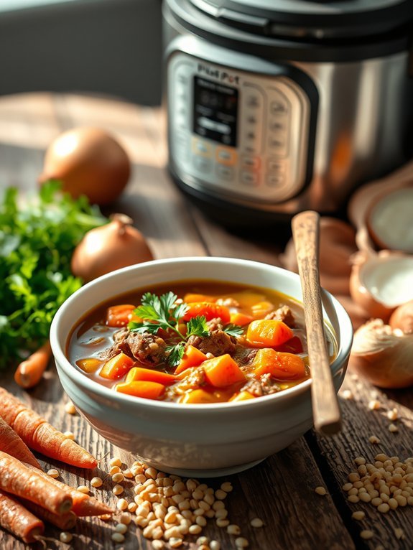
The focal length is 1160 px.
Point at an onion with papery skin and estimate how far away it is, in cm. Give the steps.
Pixel: (87, 164)
Edges: (47, 149), (128, 179)
Span in the image = sqrt((128 - 47)**2 + (179 - 149)**2) = 86 px
Actual span ~ 7.3 cm
Depth = focal length * actual span / span in the image = 1160 * 7.3 / 86 = 98.5 cm
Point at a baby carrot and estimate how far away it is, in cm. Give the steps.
Pixel: (79, 498)
Edges: (25, 464), (113, 513)
Span in the image = sqrt((113 - 25)**2 + (513 - 464)**2) = 101 px
Actual span ~ 5.5 cm
Depth = focal length * actual span / span in the image = 1160 * 5.5 / 101 = 63.2 cm
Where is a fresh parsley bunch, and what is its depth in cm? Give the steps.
Pixel: (169, 322)
Edges: (135, 310), (238, 334)
Span in the image = sqrt((238 - 135)**2 + (334 - 310)**2) = 106 px
Actual span ~ 6.3 cm
Depth = focal length * actual span / span in the image = 1160 * 6.3 / 106 = 68.9 cm
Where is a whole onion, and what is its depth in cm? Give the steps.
Pixel: (110, 248)
Edges: (71, 266), (141, 234)
Span in the image = sqrt((141 - 71)**2 + (266 - 234)**2) = 77 px
Actual span ~ 5.6 cm
Depth = focal length * actual span / span in the image = 1160 * 5.6 / 77 = 84.4 cm
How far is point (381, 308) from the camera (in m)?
0.78
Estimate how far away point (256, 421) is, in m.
0.61
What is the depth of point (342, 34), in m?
0.81
